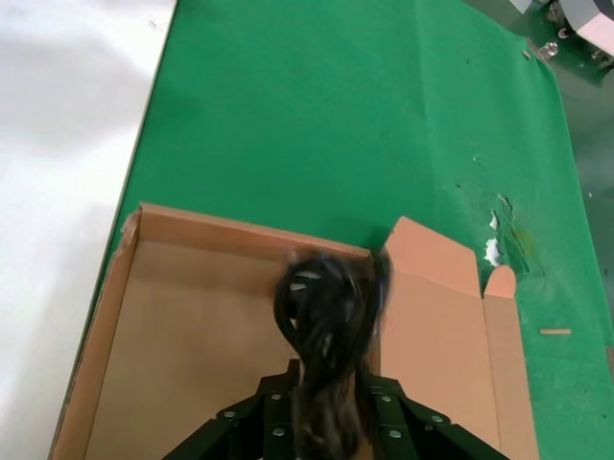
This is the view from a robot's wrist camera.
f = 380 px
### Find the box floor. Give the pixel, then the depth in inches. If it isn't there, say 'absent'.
(191,326), 10.7 inches

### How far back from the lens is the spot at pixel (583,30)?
84.0 inches

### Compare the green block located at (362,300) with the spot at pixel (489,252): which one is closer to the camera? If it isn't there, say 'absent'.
absent

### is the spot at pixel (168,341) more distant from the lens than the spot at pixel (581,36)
no

